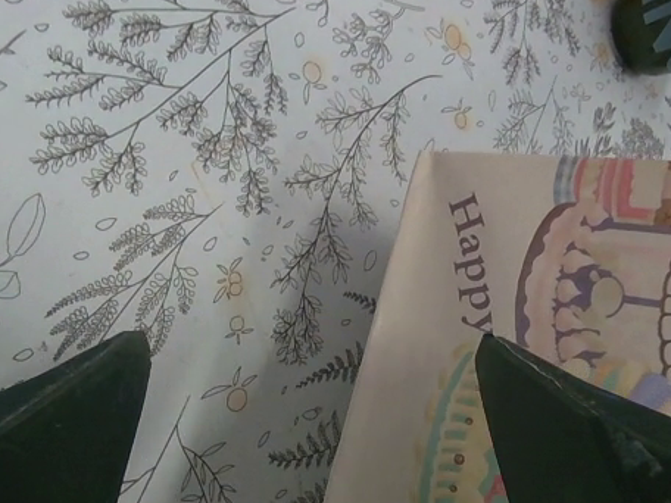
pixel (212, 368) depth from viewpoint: 8.0 inches.
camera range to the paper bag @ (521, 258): 6.4 inches.
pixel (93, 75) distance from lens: 7.4 inches.
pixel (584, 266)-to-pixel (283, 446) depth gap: 2.4 inches.
